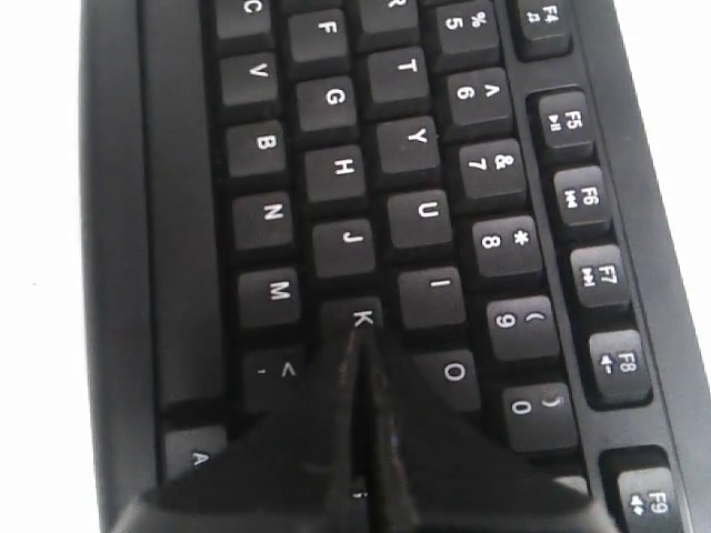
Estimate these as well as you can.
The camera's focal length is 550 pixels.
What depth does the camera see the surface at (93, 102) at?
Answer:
Around 5.9 inches.
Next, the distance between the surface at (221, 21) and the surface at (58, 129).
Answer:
Around 2.4 inches.
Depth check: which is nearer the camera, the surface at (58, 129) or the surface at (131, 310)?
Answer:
The surface at (131, 310).
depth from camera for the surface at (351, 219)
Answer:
Around 5.3 inches.
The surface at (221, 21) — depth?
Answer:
Around 5.8 inches.
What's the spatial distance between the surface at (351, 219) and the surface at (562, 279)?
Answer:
Around 2.0 inches.
